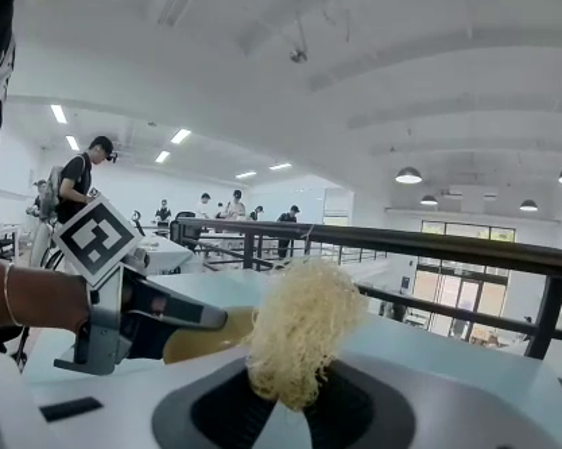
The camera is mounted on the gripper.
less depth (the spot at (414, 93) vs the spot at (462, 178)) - The spot at (414, 93).
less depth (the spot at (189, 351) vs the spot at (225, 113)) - The spot at (189, 351).
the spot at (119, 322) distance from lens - 0.14 metres.
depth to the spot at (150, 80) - 2.04 metres.
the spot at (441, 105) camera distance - 3.00 metres.
